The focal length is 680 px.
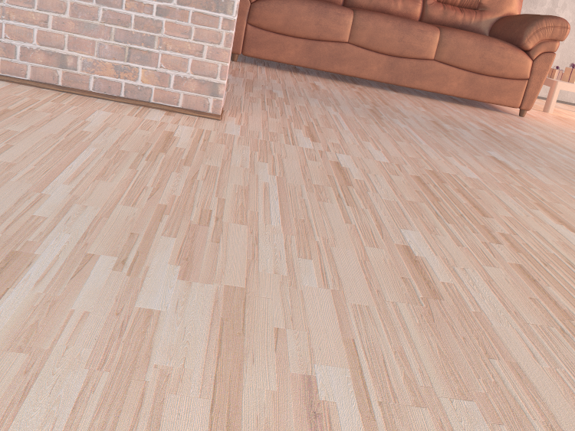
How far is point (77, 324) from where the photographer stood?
0.94 metres

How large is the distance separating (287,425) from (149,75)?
1812mm

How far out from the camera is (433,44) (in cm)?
427

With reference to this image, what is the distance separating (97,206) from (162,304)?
0.43 metres

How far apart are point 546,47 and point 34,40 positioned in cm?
322

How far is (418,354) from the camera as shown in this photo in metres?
1.04

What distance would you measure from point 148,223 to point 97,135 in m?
0.68

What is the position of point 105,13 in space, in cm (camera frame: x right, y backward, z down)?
(-62, -232, -68)

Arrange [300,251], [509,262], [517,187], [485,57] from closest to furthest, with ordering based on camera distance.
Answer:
[300,251] < [509,262] < [517,187] < [485,57]

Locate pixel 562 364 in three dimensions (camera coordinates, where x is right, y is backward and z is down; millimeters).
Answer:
(451, -1106, 244)

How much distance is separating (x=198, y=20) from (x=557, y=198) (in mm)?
1369

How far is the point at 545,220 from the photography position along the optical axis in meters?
1.98

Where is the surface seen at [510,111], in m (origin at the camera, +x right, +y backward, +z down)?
(1.53, -4.66, -0.72)

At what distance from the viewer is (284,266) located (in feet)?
4.19

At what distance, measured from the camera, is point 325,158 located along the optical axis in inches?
86.5

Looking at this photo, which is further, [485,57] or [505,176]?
[485,57]

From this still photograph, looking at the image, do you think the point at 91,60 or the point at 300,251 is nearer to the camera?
the point at 300,251

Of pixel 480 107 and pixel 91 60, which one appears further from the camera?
pixel 480 107

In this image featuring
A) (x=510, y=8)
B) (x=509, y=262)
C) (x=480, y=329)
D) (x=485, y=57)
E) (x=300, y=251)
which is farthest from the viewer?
(x=510, y=8)

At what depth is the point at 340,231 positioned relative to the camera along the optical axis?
1.53m

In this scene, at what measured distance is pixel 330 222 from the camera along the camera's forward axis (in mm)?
1581

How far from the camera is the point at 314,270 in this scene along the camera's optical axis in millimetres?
1284

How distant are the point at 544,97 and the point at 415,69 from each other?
242 centimetres
